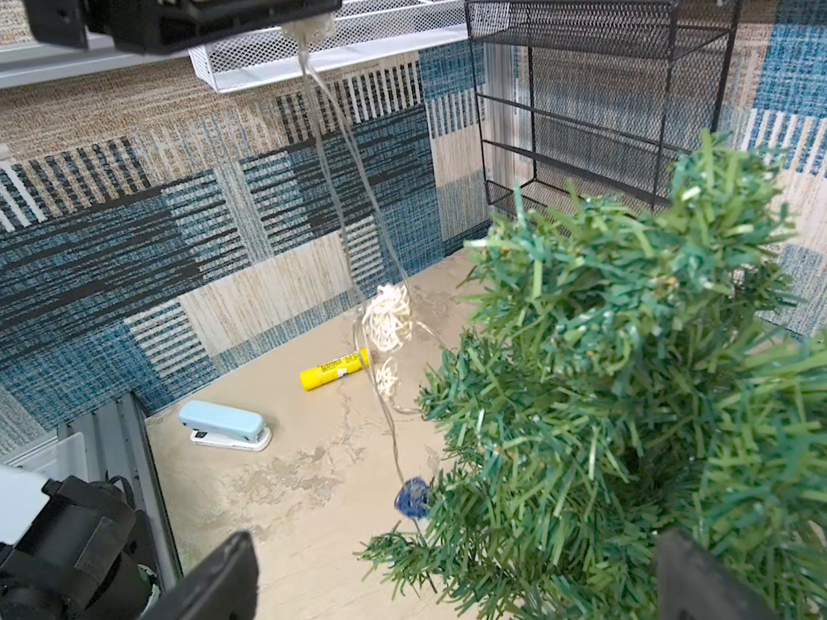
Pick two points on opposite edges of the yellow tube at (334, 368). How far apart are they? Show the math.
Actual span: about 9.6 cm
Opposite edges: (301, 382), (368, 356)
Span in the image = sqrt((368 - 301)^2 + (382 - 356)^2) = 72 px
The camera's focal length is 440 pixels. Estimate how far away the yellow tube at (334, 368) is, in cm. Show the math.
Depth = focal length * actual span / span in the image = 440 * 9.6 / 72 = 58.7 cm
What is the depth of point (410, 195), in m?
0.813
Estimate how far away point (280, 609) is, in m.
0.399
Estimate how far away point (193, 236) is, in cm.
61.3
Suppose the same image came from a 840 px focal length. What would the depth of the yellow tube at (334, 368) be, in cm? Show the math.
Depth = focal length * actual span / span in the image = 840 * 9.6 / 72 = 112.0 cm
